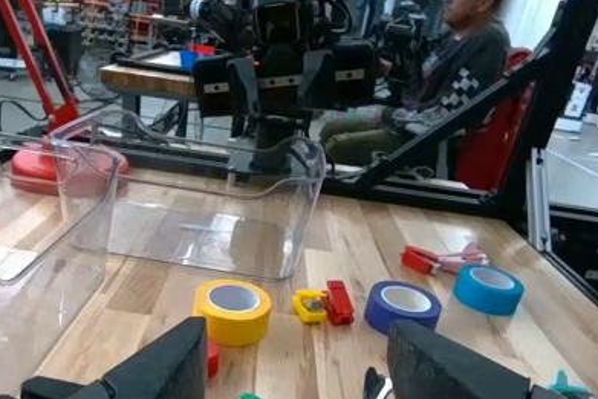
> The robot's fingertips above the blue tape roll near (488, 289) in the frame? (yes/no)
No.
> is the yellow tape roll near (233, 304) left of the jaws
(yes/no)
Yes
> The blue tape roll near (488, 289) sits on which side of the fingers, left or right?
From what I can see, right.
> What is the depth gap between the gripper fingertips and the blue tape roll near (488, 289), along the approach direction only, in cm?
Approximately 31.8 cm.
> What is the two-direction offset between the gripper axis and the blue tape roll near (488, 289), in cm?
Aligning the claw with the blue tape roll near (488, 289) in the gripper frame takes 20.0 cm right and 11.9 cm down.
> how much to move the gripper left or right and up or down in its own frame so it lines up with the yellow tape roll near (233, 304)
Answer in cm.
Move the gripper 2.9 cm left and 10.5 cm down.
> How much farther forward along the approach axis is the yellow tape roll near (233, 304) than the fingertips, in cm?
Around 25.4 cm forward.
